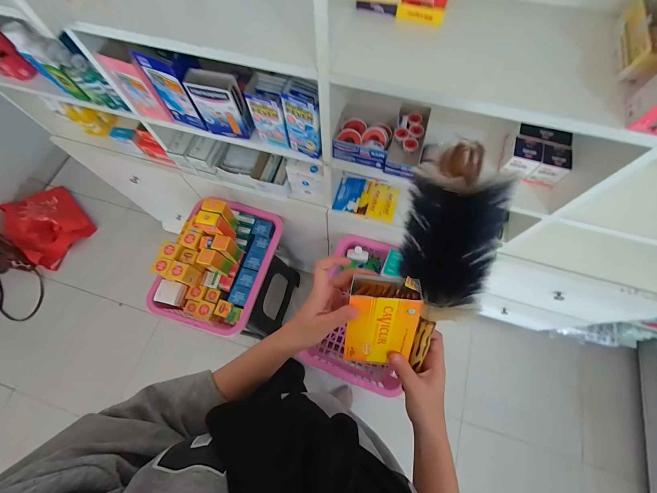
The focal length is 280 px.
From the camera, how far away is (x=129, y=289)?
1.730 m

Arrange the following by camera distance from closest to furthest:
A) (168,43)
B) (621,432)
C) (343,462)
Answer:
(343,462) < (168,43) < (621,432)

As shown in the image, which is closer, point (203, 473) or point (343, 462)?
point (203, 473)

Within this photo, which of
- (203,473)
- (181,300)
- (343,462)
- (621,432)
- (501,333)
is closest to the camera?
(203,473)

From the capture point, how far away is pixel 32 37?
1.933 ft

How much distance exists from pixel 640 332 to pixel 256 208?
1629 millimetres

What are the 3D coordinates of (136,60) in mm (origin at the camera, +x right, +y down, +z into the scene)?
(-377, -365, 547)

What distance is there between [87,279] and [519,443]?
2.490m

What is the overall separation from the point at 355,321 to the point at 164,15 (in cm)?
70.7

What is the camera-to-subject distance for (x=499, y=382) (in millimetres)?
1673

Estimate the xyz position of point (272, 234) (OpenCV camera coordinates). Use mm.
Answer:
(-186, -40, 929)

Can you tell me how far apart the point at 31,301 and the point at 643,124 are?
7.484 ft

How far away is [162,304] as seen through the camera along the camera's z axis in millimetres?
845

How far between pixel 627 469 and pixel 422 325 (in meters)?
1.515

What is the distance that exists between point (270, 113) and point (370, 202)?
38.5cm

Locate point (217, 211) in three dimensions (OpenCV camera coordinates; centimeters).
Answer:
(-31.4, -9.8, 78.6)

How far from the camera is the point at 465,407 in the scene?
69.68 inches

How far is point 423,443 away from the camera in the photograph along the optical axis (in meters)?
0.351

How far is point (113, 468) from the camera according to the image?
0.210 meters

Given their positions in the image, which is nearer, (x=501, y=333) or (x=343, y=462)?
(x=343, y=462)

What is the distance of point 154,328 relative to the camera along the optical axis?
1.379m

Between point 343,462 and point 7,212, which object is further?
point 7,212

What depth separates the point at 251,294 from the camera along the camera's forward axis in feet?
2.777
